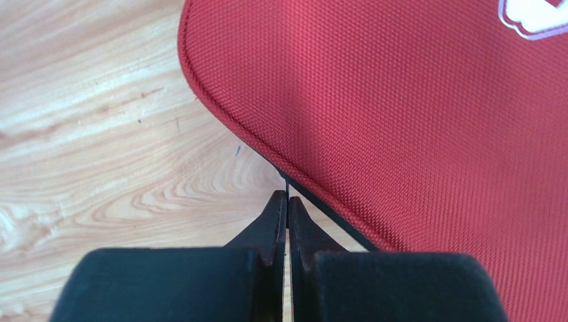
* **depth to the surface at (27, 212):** 10 in.
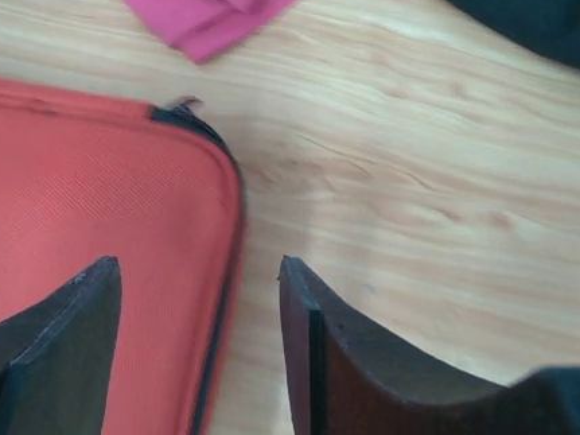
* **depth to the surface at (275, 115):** 14 in.
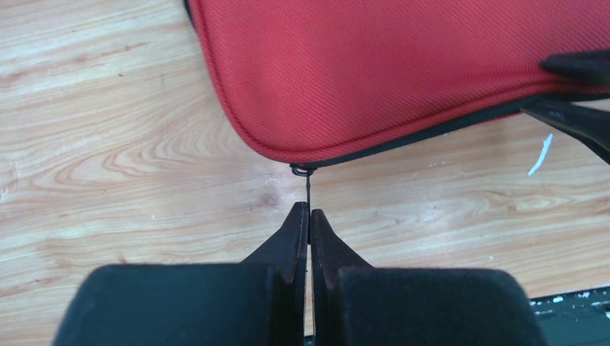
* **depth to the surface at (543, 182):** 9 in.
